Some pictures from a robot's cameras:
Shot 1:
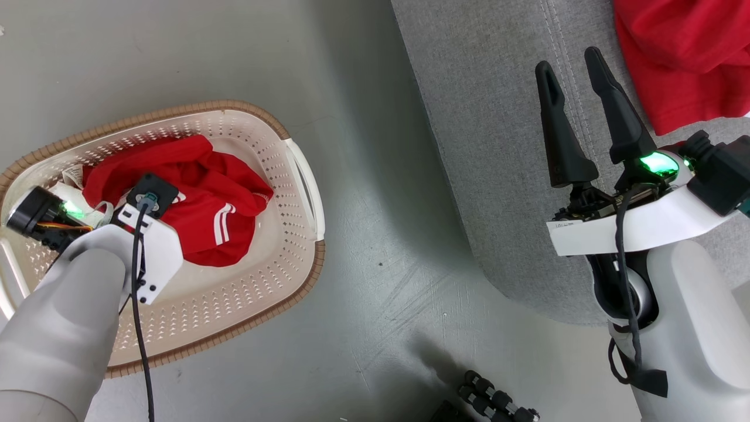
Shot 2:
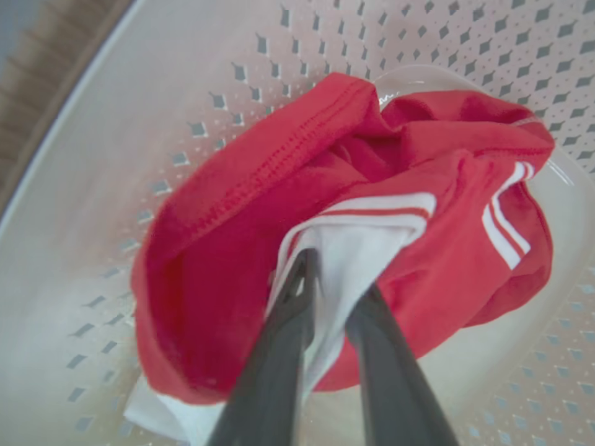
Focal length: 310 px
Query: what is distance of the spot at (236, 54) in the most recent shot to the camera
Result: The distance between the lens and the spot at (236, 54) in the most recent shot is 114 mm.
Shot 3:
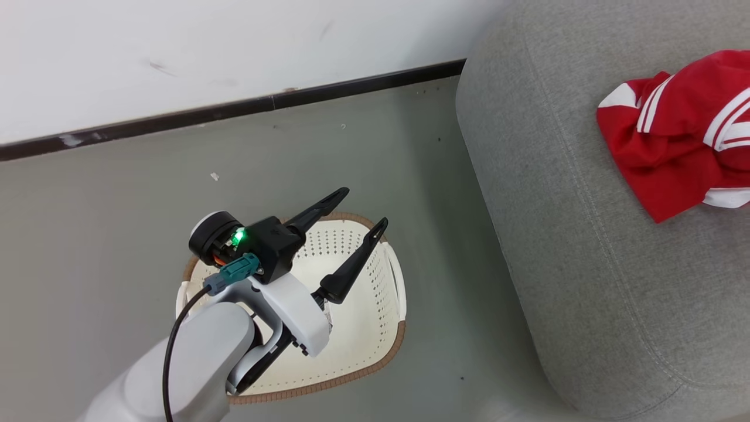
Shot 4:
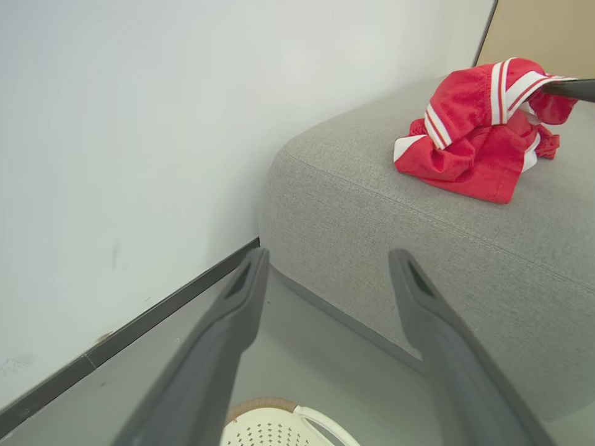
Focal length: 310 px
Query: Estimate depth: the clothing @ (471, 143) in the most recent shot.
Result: The clothing @ (471, 143) in the most recent shot appears at a camera distance of 324 mm.
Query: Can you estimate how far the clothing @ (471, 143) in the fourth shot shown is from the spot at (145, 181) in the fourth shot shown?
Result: The distance separating the spot at (145, 181) in the fourth shot shown and the clothing @ (471, 143) in the fourth shot shown is roughly 431 mm.
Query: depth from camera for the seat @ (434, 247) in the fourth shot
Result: The seat @ (434, 247) in the fourth shot sits 343 mm from the camera.
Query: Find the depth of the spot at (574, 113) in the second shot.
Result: The camera is separated from the spot at (574, 113) in the second shot by 114 mm.
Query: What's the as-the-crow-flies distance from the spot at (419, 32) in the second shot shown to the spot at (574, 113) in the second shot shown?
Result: The spot at (574, 113) in the second shot shown lies at a distance from the spot at (419, 32) in the second shot shown of about 78 mm.
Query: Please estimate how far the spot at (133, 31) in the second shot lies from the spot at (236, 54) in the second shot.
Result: In the real scene, the spot at (133, 31) in the second shot and the spot at (236, 54) in the second shot are separated by 40 mm, point to point.
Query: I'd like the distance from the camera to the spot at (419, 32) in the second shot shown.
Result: The camera depth at the spot at (419, 32) in the second shot shown is 131 mm.
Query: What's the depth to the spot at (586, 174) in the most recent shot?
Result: From the look of it, the spot at (586, 174) in the most recent shot is 381 mm from the camera.
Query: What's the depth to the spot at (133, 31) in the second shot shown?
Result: From the look of it, the spot at (133, 31) in the second shot shown is 83 mm from the camera.
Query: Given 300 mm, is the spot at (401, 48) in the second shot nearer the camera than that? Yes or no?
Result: Yes
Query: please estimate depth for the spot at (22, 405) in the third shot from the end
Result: The range from the camera to the spot at (22, 405) in the third shot from the end is 125 mm.
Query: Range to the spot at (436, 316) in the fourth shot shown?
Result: The spot at (436, 316) in the fourth shot shown sits 69 mm from the camera.
